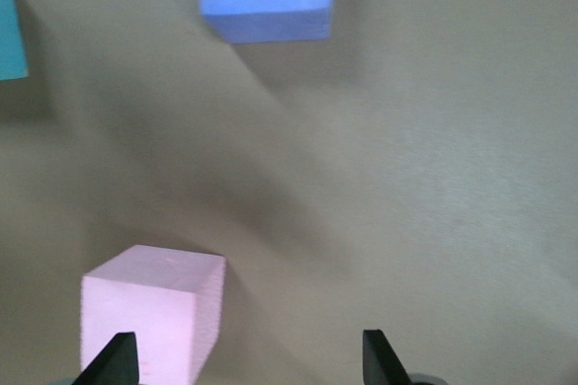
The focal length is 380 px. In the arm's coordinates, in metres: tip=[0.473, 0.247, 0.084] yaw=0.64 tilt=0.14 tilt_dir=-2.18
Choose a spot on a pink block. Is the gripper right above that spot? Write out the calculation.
Pink block: at (152, 315)
Going straight down, the gripper lands at: (275, 265)
Gap right in the picture ~ -0.059 m
Gap up in the picture ~ -0.009 m
Picture right, in the arm's axes = (cos(yaw), sin(yaw)) = (cos(0.64), sin(0.64)) = (0.802, 0.597)
Picture up, in the arm's axes = (-sin(yaw), cos(yaw)) = (-0.597, 0.802)
Move = gap right * picture right + gap up * picture up = -0.059 * (0.802, 0.597) + (-0.009) * (-0.597, 0.802) = (-0.042, -0.042) m
Target = tip + move = (0.473, 0.247) + (-0.042, -0.042) = (0.431, 0.205) m
Length of the move = sqrt((-0.042)**2 + (-0.042)**2) = 0.059 m
Lined up (within 0.02 m)? 0.059 >= 0.02, so no
